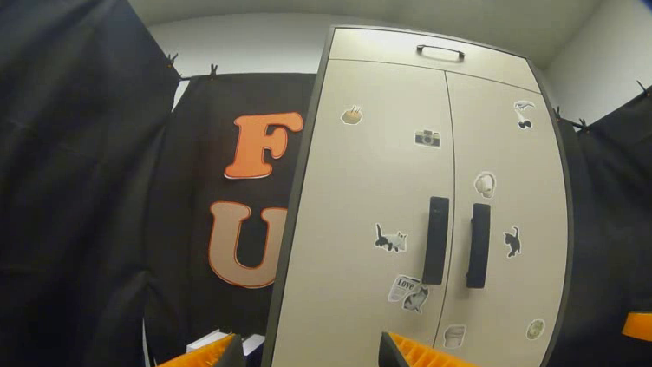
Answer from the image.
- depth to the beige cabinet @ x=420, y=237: 425 millimeters
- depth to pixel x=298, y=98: 1068 millimeters
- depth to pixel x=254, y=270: 912 millimeters
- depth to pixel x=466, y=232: 423 millimeters
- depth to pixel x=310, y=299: 405 millimeters
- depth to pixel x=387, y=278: 407 millimeters
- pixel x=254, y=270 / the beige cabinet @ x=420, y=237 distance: 682 millimeters
